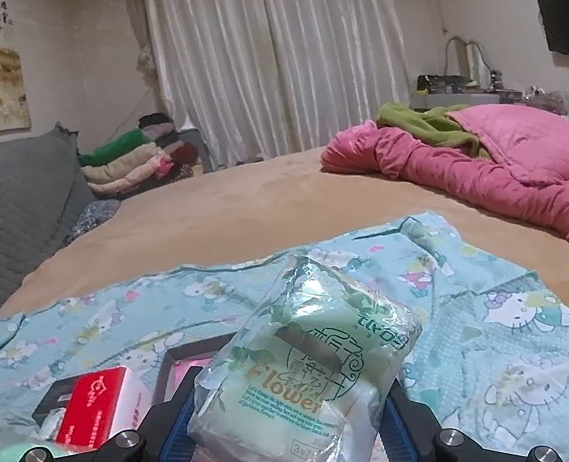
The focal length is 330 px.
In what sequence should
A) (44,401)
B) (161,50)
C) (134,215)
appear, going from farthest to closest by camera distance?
1. (161,50)
2. (134,215)
3. (44,401)

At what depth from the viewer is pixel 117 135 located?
2.591 metres

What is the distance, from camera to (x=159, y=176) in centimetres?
191.0

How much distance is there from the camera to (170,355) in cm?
37.2

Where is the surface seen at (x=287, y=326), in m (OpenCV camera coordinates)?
(0.001, 0.028, 0.096)

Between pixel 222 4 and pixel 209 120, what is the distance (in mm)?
1103

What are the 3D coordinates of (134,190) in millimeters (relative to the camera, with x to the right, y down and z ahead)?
(-905, -273, 1878)

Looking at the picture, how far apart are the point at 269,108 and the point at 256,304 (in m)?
2.589

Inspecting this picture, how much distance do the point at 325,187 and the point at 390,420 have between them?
3.225ft

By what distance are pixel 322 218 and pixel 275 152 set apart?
223.9 cm

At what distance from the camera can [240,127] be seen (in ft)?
9.195

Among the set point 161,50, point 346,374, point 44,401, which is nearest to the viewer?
point 346,374

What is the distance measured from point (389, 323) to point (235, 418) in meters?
0.055

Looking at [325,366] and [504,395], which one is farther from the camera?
[504,395]

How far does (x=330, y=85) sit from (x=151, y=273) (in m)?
2.672

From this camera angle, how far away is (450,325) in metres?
0.347

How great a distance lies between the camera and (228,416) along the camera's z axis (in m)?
0.080

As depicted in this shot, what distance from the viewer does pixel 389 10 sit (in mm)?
2633

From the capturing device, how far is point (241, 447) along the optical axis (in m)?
0.076

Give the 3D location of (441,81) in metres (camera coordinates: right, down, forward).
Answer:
(1.509, -1.539, 2.809)

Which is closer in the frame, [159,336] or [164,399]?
[164,399]

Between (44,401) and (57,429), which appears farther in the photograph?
(44,401)

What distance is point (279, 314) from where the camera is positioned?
9.9 centimetres
